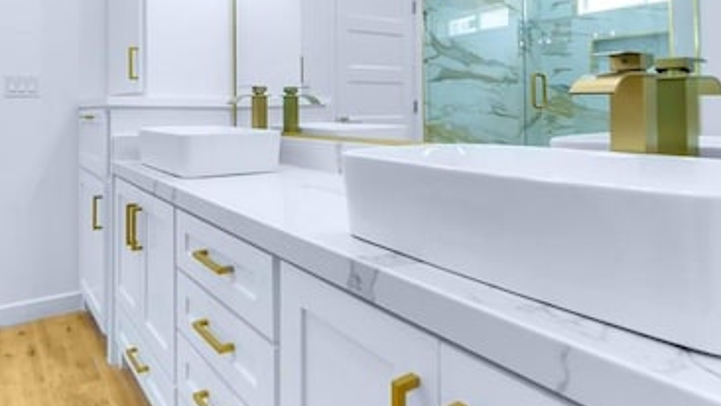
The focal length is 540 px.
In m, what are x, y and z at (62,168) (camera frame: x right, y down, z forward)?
(-1.39, -0.15, 2.34)

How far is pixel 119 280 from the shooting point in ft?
5.87

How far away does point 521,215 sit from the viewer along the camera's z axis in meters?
0.57

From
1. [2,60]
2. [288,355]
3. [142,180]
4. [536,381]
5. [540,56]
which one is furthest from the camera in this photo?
[2,60]

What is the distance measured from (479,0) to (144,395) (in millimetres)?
1531

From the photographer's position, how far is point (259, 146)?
159 cm

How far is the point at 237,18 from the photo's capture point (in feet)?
7.06

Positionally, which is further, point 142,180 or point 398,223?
point 142,180

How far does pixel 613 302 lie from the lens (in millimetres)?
524

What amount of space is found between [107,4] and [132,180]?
130 cm

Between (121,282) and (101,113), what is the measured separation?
65 cm

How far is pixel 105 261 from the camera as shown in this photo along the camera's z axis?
1.89 metres

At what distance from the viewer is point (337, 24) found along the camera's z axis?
157 centimetres

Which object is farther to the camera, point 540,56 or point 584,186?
point 540,56

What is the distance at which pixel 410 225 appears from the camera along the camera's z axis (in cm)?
70

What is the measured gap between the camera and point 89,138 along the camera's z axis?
7.05 feet

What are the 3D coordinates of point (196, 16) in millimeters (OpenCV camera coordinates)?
(-680, -768, 2105)

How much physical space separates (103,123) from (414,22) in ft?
4.04

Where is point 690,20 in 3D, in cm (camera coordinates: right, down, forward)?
(50, -29, 91)

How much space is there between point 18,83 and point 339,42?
157 cm

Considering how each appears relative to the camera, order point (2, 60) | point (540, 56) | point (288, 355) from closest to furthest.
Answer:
point (288, 355)
point (540, 56)
point (2, 60)

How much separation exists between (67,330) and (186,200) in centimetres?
153

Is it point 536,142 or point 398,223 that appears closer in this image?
point 398,223
